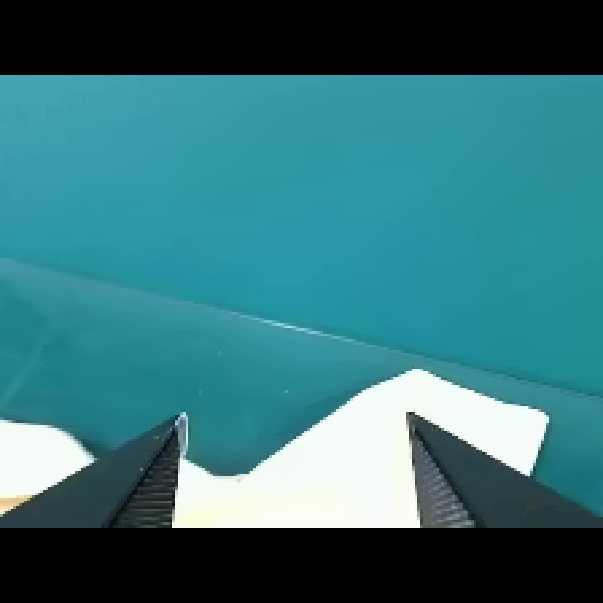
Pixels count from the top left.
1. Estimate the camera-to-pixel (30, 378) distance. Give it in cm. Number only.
48.6
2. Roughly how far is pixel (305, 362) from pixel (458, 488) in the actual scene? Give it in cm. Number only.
31.9
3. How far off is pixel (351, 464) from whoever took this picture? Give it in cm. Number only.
38.8
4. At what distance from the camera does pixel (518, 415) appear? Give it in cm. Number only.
38.9
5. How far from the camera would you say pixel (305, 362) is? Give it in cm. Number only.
44.4
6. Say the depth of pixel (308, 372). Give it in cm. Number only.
43.9
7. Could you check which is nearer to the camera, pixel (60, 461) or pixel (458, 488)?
pixel (458, 488)
